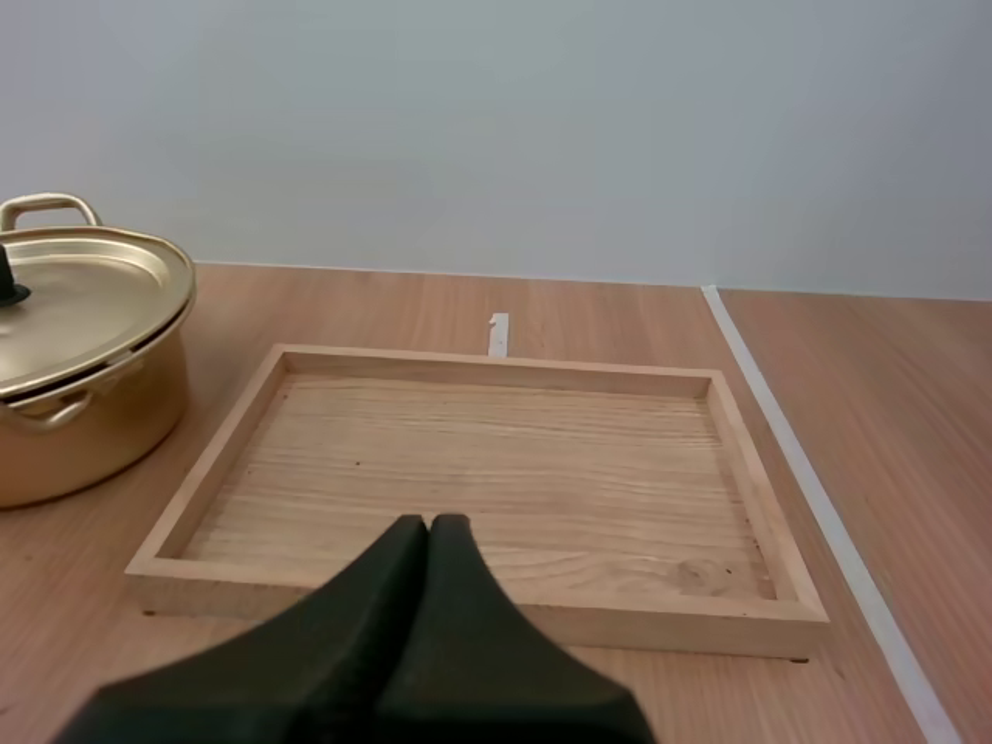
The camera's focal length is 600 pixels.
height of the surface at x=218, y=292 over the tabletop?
Its height is 0 millimetres.
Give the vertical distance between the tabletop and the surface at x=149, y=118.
Its height is 111 millimetres.
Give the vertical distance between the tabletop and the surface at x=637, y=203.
Its height is 65 millimetres.
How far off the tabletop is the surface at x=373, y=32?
It's 169 millimetres up.
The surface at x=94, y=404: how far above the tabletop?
Its height is 52 millimetres.
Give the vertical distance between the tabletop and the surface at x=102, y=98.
It's 122 millimetres up.
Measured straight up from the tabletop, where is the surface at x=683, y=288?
It's 0 millimetres up.
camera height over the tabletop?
The camera is at 218 millimetres.
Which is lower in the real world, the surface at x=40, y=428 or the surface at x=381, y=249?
It's the surface at x=381, y=249.
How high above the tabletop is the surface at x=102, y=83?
Its height is 132 millimetres.
